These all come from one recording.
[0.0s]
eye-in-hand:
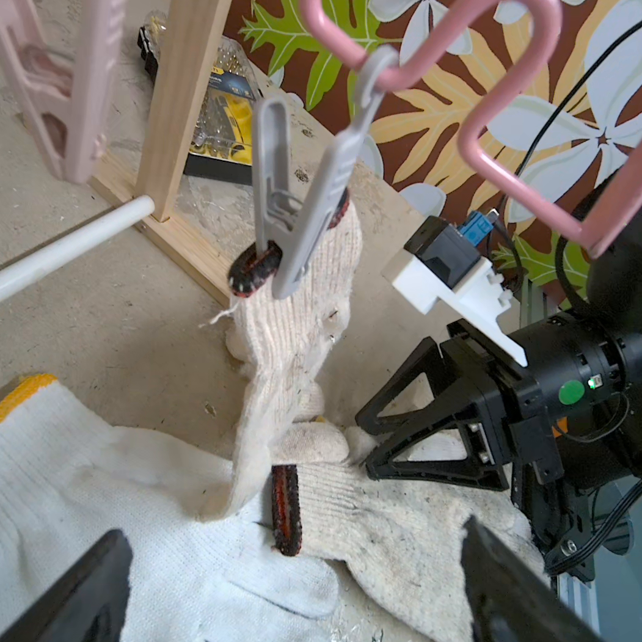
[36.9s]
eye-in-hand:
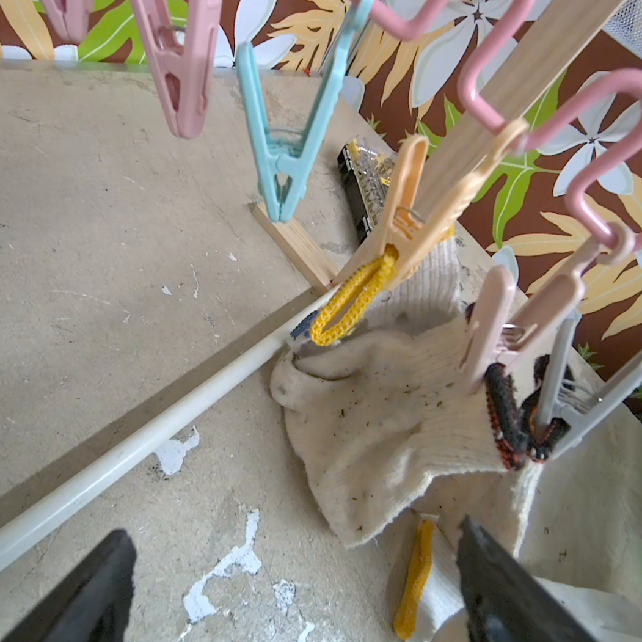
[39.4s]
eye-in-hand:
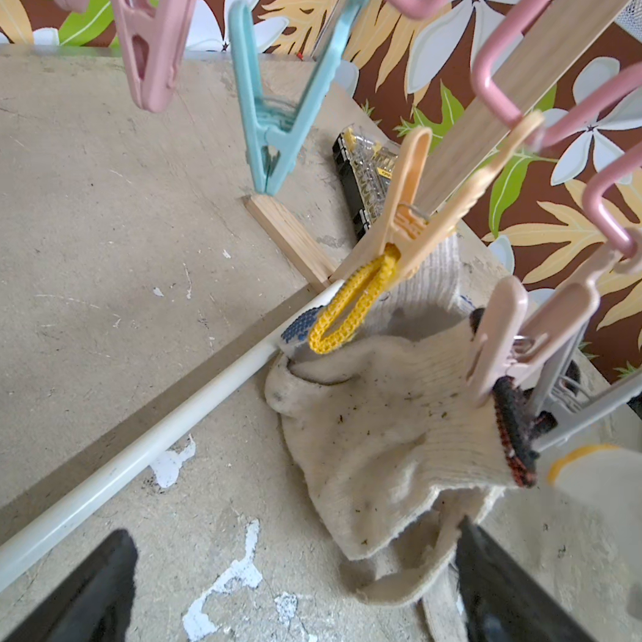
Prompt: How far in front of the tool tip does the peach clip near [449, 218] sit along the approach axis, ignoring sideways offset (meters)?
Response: 0.078

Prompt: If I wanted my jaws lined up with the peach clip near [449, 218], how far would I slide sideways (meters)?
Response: right 0.051

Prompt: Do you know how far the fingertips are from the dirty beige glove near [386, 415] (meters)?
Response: 0.129

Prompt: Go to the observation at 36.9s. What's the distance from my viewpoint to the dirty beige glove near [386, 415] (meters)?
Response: 0.214

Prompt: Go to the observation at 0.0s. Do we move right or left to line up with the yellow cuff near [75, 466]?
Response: left

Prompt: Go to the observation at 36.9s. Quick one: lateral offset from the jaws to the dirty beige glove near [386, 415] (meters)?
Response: right 0.044

